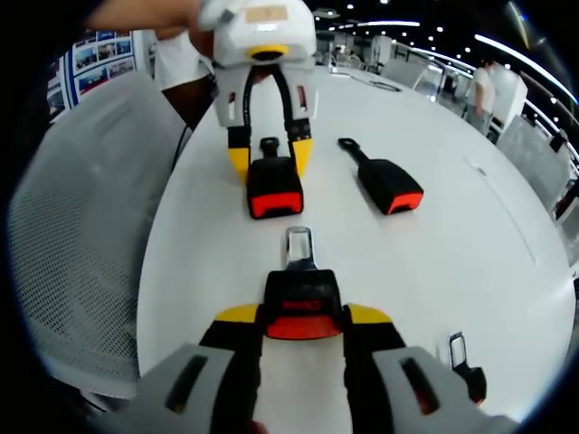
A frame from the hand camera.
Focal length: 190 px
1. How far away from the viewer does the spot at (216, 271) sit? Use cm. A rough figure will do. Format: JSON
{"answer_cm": 15}
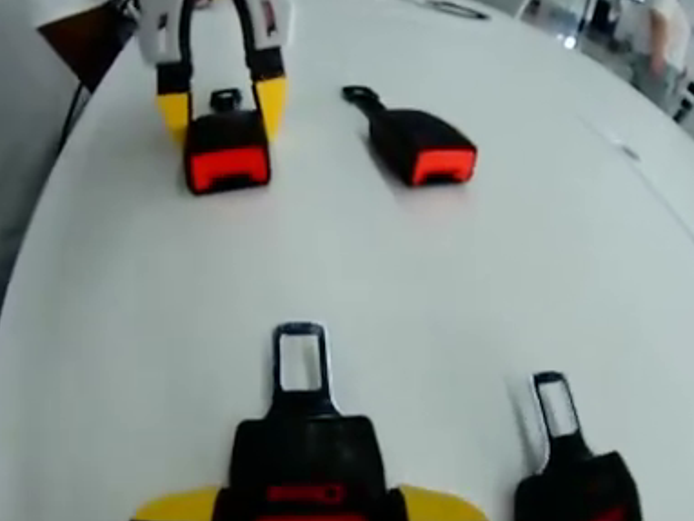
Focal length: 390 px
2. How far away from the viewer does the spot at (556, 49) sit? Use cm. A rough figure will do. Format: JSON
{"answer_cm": 78}
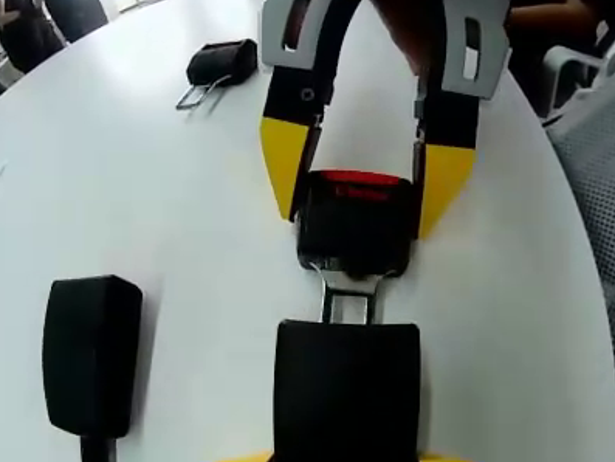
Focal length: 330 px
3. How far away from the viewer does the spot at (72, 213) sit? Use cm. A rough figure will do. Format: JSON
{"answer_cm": 20}
